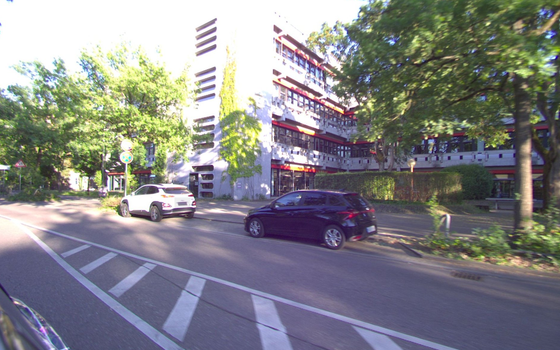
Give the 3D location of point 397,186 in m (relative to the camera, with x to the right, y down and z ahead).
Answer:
(6.53, 0.64, 16.65)

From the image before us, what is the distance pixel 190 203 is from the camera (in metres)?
12.9

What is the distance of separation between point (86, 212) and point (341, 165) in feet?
99.4

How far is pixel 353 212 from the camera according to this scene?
7.13 m

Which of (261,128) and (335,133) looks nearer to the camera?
(261,128)

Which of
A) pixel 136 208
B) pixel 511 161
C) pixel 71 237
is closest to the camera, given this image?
pixel 71 237

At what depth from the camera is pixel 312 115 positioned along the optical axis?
33986 mm

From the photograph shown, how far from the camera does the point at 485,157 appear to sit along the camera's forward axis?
3287 cm

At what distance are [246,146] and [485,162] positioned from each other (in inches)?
1009

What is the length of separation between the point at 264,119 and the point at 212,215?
47.4 ft

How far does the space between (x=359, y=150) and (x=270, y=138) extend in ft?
59.7

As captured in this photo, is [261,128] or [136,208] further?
[261,128]

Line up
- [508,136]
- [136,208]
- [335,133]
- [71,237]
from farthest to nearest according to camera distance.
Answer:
[335,133] → [508,136] → [136,208] → [71,237]

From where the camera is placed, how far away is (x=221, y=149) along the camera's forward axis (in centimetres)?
2488

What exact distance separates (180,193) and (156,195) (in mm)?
985

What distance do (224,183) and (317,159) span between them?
13.7 metres

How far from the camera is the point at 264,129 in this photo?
88.7ft

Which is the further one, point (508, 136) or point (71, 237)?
point (508, 136)

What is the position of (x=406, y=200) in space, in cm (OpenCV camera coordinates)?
(731, 143, 1745)

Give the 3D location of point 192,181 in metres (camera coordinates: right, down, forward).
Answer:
(-8.06, 0.56, 27.47)

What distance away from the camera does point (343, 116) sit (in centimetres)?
4315

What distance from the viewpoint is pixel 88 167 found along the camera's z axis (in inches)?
1248

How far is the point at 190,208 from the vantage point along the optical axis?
12.8 metres
